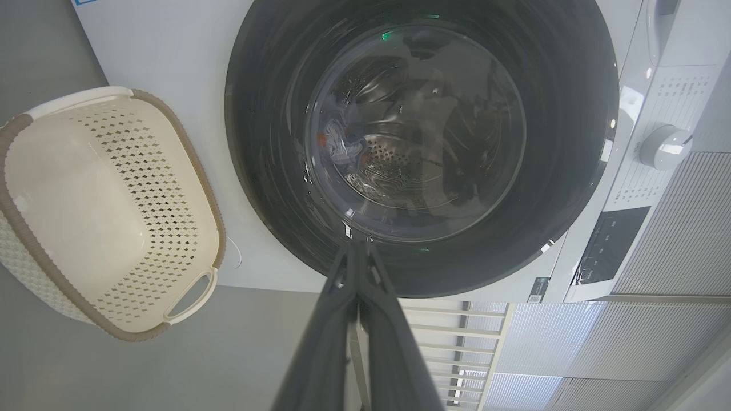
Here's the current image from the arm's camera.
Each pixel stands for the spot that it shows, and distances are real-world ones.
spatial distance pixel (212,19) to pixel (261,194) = 215 millimetres
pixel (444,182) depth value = 405 millimetres
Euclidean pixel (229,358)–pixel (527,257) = 683 millimetres
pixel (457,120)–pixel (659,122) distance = 230 millimetres
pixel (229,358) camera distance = 656 millimetres
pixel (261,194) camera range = 383 millimetres
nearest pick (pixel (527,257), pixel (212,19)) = Pixel (212,19)
